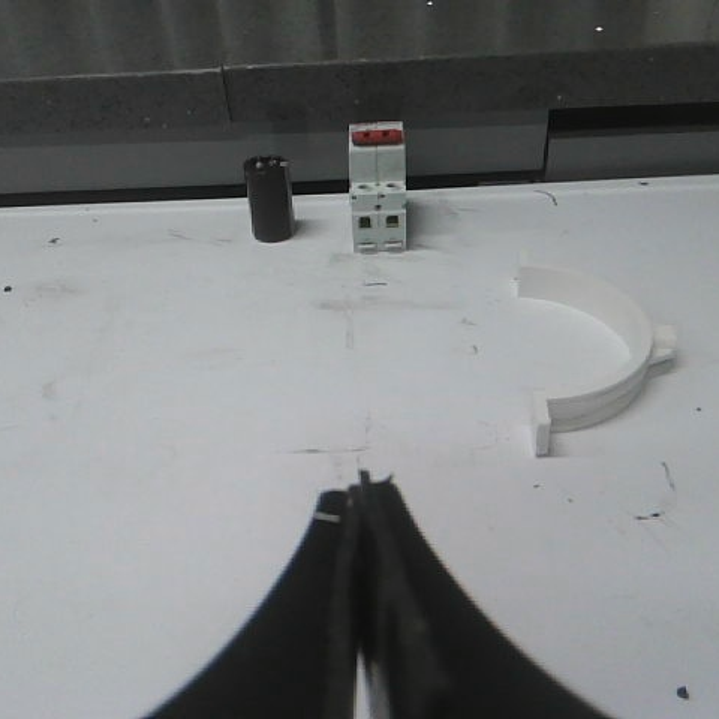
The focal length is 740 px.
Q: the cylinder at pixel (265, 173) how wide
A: Approx. 2.8 cm
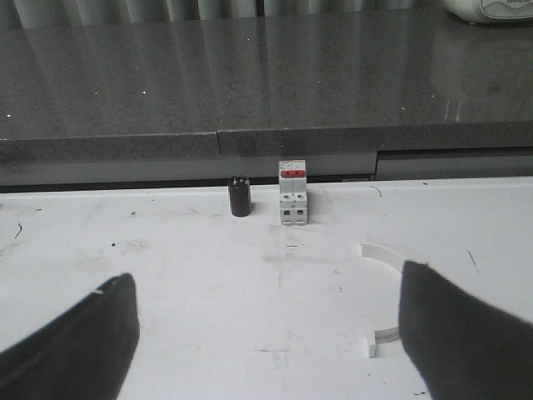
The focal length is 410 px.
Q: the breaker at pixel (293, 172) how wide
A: Approx. 3.3 cm
